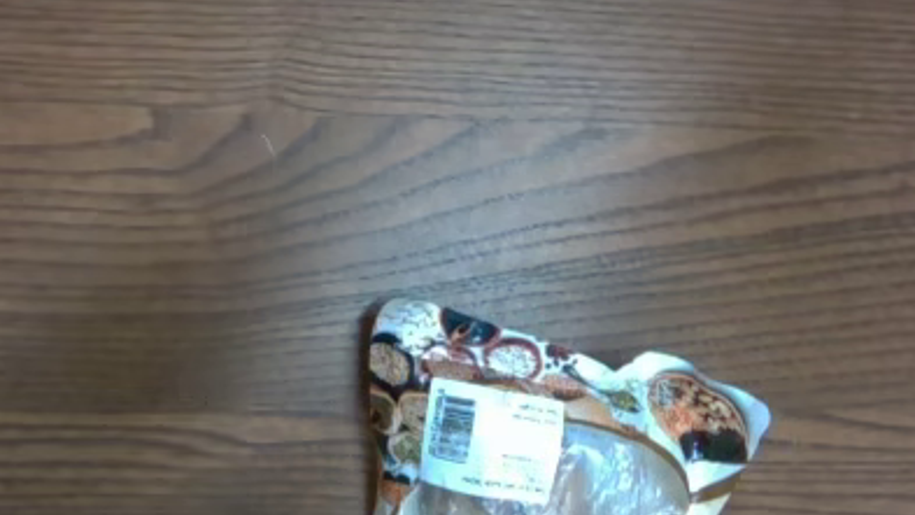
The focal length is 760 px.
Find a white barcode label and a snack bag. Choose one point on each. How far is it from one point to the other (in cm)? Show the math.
White barcode label: at (492, 441), depth ≈ 27.1 cm
Snack bag: at (552, 455), depth ≈ 27.1 cm
Difference across the image ≈ 2.2 cm
Depth difference = 27.1 − 27.1 = 0.0 cm
Distance = √(difference across the image² + depth difference²) = √(2.2² + 0.0²) = 2.2 cm
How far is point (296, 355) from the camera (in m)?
0.309
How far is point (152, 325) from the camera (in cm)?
30.3
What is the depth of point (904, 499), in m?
0.339
